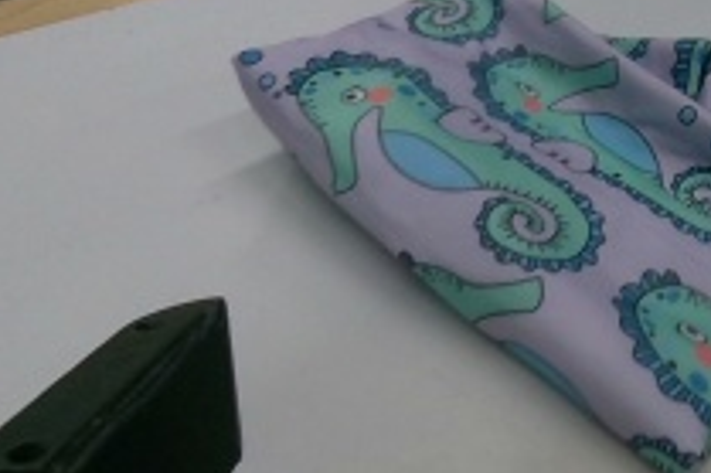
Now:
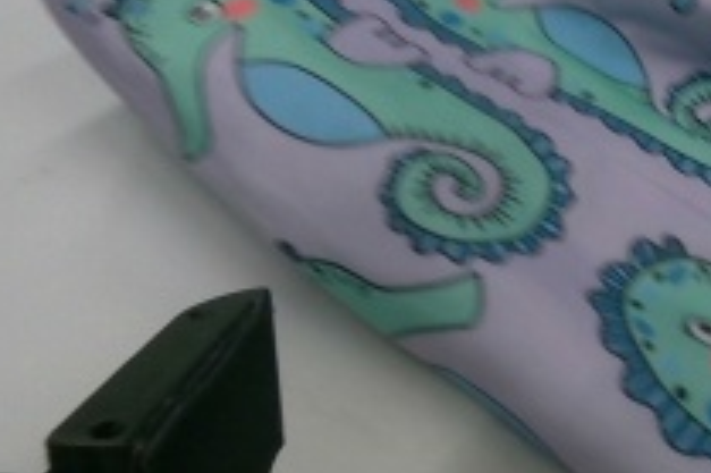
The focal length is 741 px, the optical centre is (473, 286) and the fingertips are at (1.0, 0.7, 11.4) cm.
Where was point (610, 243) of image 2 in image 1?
[629, 270]
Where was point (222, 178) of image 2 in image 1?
[362, 207]
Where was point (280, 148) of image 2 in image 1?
[406, 189]
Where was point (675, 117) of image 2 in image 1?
[677, 195]
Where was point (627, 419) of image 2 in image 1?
[635, 375]
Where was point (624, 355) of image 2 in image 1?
[635, 337]
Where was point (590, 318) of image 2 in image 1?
[613, 313]
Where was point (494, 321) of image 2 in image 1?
[550, 308]
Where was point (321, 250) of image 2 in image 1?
[430, 258]
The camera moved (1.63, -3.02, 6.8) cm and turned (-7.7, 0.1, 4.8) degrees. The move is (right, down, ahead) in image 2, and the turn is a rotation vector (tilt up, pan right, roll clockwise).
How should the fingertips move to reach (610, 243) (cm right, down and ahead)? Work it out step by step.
In image 1: (629, 270)
Lens distortion: small
Without the rotation = (629, 270) rotated by (7.7, -0.1, -4.8) degrees = (624, 156)
Disparity in y = 156 - 243 = -87 px
Pixels from centre = 156 - 286 = -130 px
Depth = (focal length · move down - pixels from centre · move ahead) / disparity = (741 · (-3.02) - (-130) · 6.8) / (-87) = (-2237.82 - (-884)) / (-87) = -1353.82 / (-87) = 15.6 cm
Right of the camera = (x - centre x) · depth / focal length = (610 - 473) · 15.6 / 741 = 2.9 cm
Down from the camera = (y - centre y) · depth / focal length = (243 - 286) · 15.6 / 741 = -0.9 cm
From the fingertips = (right, down, depth) - fingertips = (2.9, -0.9, 15.6) - (1.0, 0.7, 11.4) = (1.9, -1.6, 4.2) cm
If I closed now, would that point be between the fingertips? no
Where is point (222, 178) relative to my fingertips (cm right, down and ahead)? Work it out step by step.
In image 1: (362, 207)
Lens distortion: small
Without the rotation = (362, 207) rotated by (7.7, -0.1, -4.8) degrees = (348, 114)
Disparity in x = 348 - 222 = 126 px
Pixels from centre = 348 - 473 = -125 px
Depth = (focal length · move right - pixels from centre · move ahead) / disparity = (741 · 1.63 - (-125) · 6.8) / 126 = (1207.83 - (-850)) / 126 = 2057.83 / 126 = 16.3 cm
Right of the camera = (x - centre x) · depth / focal length = (222 - 473) · 16.3 / 741 = -5.5 cm
Down from the camera = (y - centre y) · depth / focal length = (178 - 286) · 16.3 / 741 = -2.4 cm
From the fingertips = (right, down, depth) - fingertips = (-5.5, -2.4, 16.3) - (1.0, 0.7, 11.4) = (-6.5, -3.1, 4.9) cm
If I closed now, would that point be between the fingertips? no
